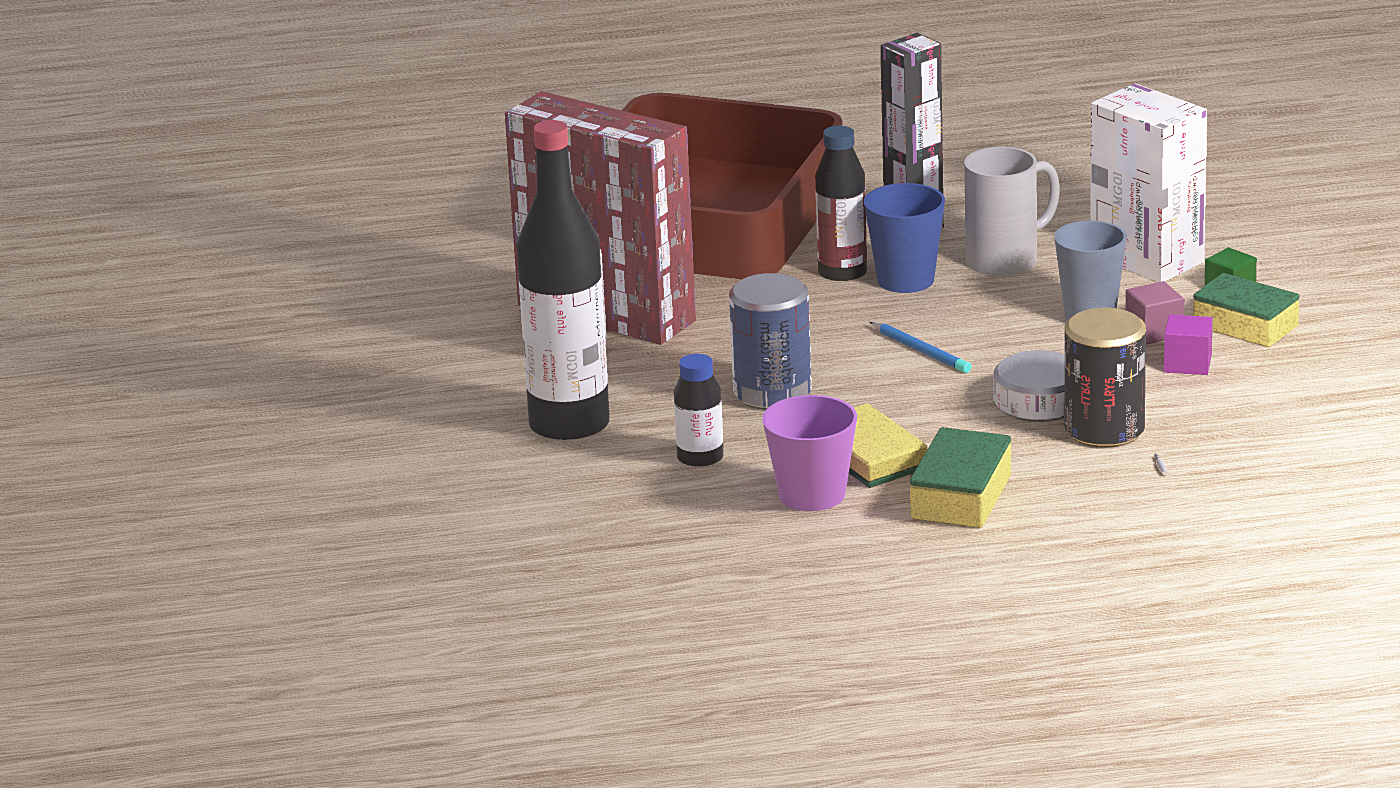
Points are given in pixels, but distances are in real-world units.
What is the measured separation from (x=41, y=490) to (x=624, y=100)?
987 mm

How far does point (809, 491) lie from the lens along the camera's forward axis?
357.9 centimetres

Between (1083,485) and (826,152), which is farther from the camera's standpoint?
(826,152)

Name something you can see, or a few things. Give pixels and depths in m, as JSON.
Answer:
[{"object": "box", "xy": [912, 111], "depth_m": 4.010}]

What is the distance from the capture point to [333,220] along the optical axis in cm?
417.3

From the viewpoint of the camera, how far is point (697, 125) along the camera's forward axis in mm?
4248

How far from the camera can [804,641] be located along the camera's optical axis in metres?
3.40

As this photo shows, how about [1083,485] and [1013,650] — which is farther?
[1083,485]

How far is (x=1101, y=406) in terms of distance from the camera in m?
3.65

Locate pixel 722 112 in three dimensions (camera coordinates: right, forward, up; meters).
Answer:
(0.024, 4.230, 0.297)

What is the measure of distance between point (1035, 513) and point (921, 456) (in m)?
0.13

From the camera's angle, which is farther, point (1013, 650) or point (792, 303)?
point (792, 303)

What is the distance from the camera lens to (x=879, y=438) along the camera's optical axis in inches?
143.87

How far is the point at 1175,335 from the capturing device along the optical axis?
377.7cm

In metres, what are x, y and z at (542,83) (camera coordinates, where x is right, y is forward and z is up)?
(-0.175, 4.466, 0.345)

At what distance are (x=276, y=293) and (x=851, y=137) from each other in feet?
1.97

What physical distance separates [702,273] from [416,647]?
738mm

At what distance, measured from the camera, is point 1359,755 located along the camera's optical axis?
3208 millimetres
